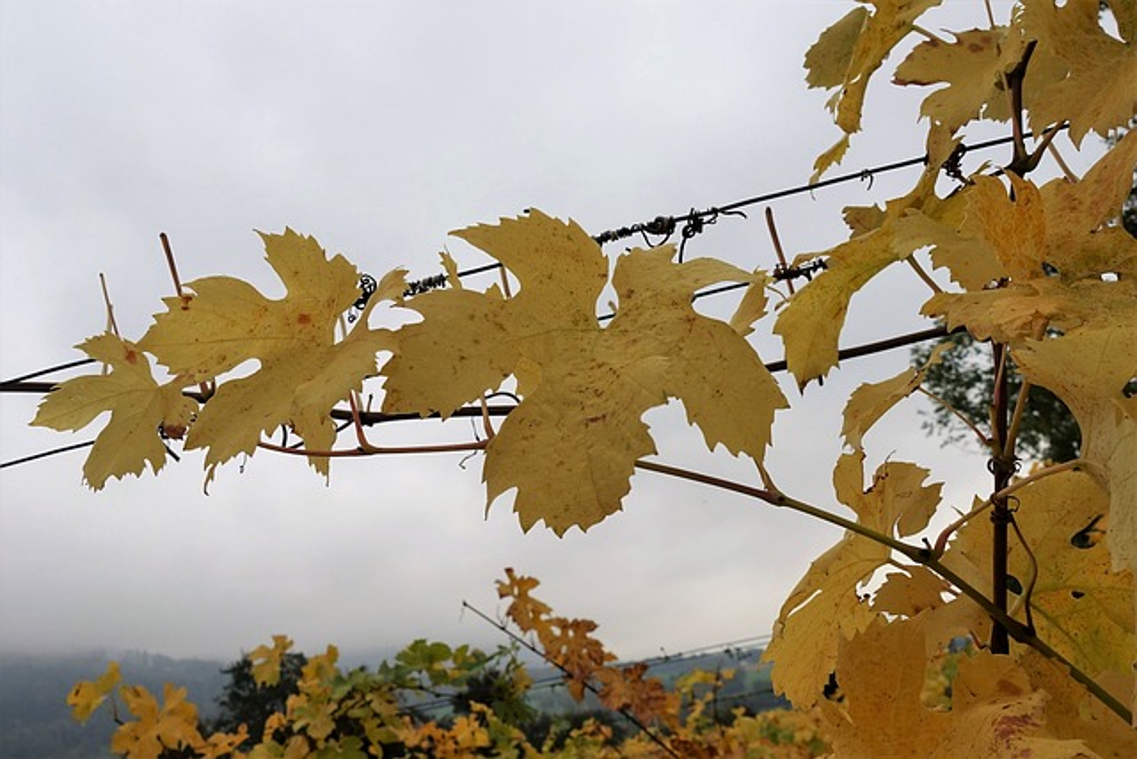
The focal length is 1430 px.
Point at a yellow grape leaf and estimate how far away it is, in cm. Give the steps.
Position in the image: (580, 365)
Opposite edges: (395, 347), (779, 390)
Size in pixels = sqrt((779 - 395)**2 + (390 - 347)**2) = 386 px
Physical size ~ 13.9 cm
Depth = focal length * physical size / size in pixels = 1430 * 13.9 / 386 = 51.5 cm
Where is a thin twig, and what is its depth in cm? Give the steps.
Position in the image: (917, 557)
Opposite edges: (640, 461), (1130, 713)
Size in pixels = sqrt((1130 - 640)**2 + (713 - 461)**2) = 551 px
Physical size ~ 22.4 cm
Depth = focal length * physical size / size in pixels = 1430 * 22.4 / 551 = 58.1 cm
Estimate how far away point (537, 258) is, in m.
0.53
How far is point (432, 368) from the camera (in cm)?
51.1
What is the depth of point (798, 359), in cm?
63.2
